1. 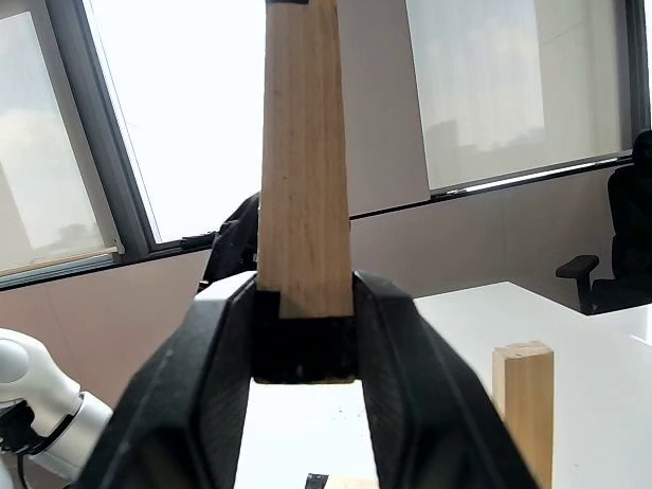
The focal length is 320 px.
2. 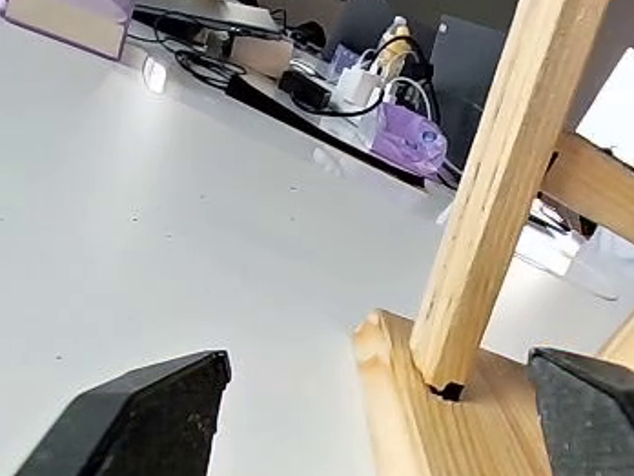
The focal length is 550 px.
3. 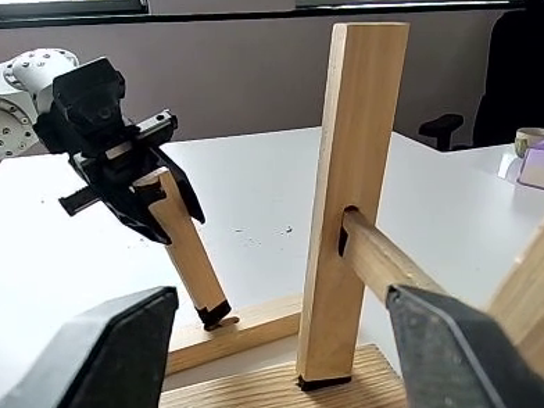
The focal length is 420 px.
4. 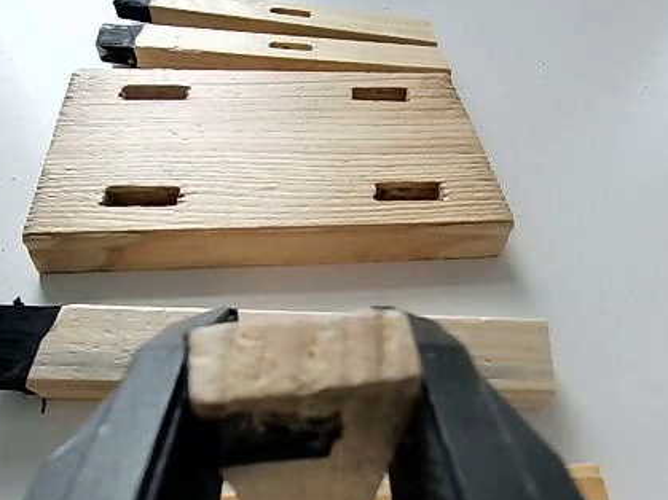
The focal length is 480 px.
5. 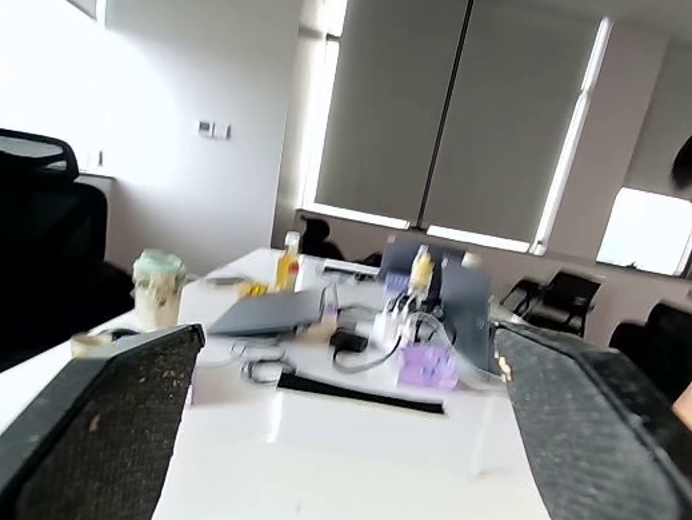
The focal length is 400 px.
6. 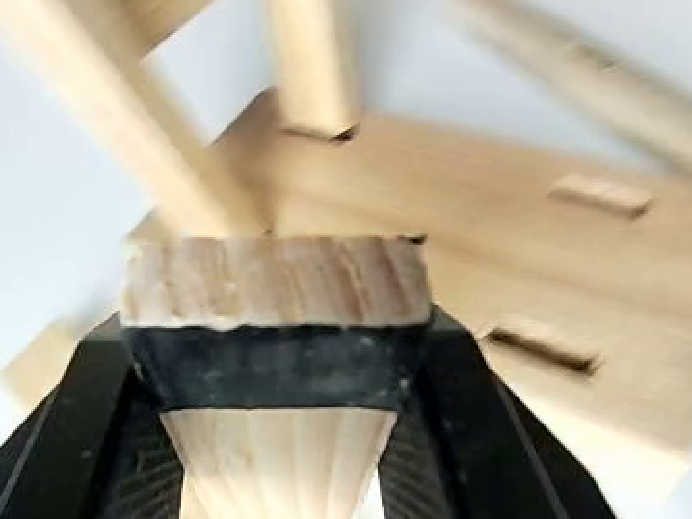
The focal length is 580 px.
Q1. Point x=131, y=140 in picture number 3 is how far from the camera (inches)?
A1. 12.2 inches

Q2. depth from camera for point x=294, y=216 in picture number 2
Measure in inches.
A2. 16.5 inches

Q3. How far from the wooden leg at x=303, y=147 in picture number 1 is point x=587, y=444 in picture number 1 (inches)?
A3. 20.4 inches

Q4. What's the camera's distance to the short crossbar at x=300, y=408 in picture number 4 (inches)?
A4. 2.5 inches

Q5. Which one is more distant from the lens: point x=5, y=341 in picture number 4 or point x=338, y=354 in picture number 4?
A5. Point x=5, y=341 in picture number 4

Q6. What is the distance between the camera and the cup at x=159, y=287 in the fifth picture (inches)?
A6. 28.4 inches

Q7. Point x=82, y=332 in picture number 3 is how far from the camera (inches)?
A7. 2.9 inches

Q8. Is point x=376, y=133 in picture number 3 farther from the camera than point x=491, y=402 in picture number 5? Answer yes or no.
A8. No

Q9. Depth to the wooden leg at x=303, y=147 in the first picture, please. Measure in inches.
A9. 4.1 inches

